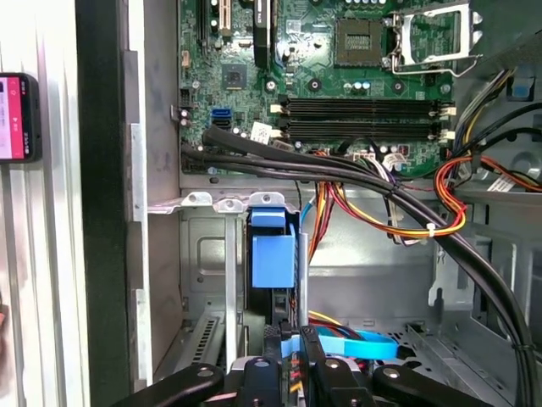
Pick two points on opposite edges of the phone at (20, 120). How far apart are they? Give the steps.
Real span ~ 7.9 cm
Edges: (20, 73), (20, 162)
Span in the image = 162 - 73 = 89 px
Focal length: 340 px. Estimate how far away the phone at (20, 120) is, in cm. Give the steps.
Depth = focal length * real span / span in the image = 340 * 7.9 / 89 = 30.2 cm
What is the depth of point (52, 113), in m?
0.311
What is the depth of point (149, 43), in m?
0.229
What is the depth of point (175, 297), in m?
0.292
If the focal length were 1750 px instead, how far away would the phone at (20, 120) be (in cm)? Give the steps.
Depth = focal length * real span / span in the image = 1750 * 7.9 / 89 = 155.3 cm
